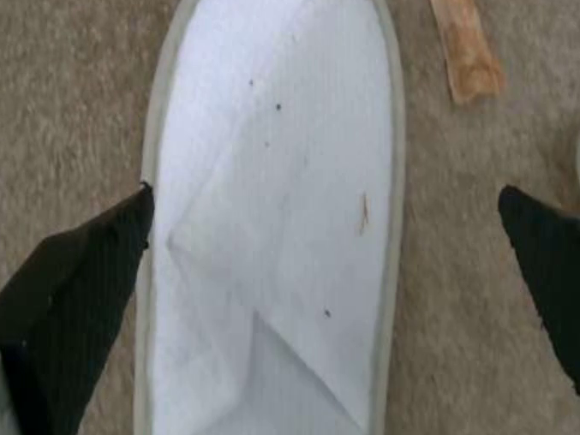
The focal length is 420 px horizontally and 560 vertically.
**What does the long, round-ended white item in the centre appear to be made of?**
It appears to be made of fabric.

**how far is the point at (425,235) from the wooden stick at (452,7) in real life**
8.4 cm

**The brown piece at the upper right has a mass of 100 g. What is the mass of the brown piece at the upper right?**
100 g

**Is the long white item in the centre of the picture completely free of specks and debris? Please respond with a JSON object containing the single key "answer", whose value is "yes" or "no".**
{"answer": "no"}

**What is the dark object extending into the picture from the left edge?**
It is one of the gripper's fingers.

